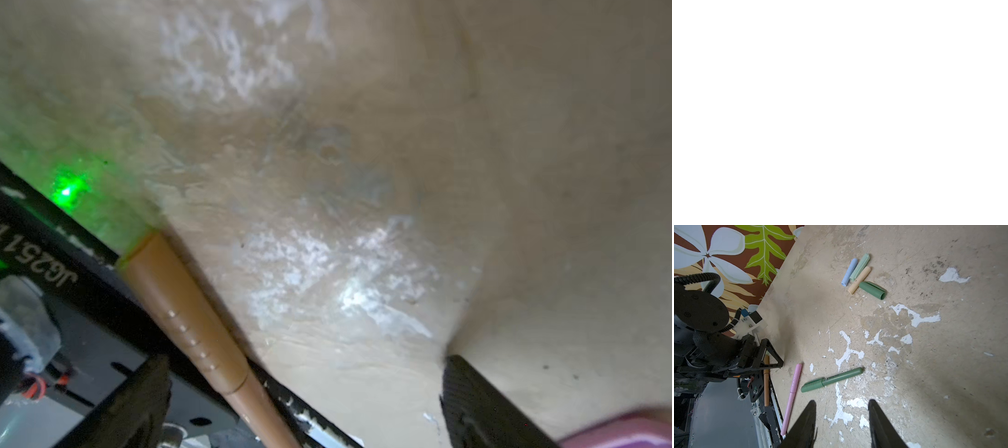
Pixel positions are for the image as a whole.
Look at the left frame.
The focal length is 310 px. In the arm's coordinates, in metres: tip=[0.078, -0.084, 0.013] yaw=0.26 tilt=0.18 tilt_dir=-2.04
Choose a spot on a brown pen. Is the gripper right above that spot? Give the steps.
Brown pen: pixel (194, 332)
Spot straight below the gripper: (306, 344)
Error right in the picture ≈ -0.031 m
Error up in the picture ≈ 0.016 m
Picture right, in the arm's axes = (cos(yaw), sin(yaw)) = (cos(0.26), sin(0.26)) = (0.966, 0.257)
Picture up, in the arm's axes = (-sin(yaw), cos(yaw)) = (-0.257, 0.966)
Move = error right × picture right + error up × picture up = -0.031 × (0.966, 0.257) + 0.016 × (-0.257, 0.966) = (-0.034, 0.007) m
Goal = tip + move = (0.078, -0.084) + (-0.034, 0.007) = (0.044, -0.077) m
Distance to move = √((-0.034)² + 0.007²) = 0.035 m
Lined up (within 0.02 m)? 0.035 ≥ 0.02, so no
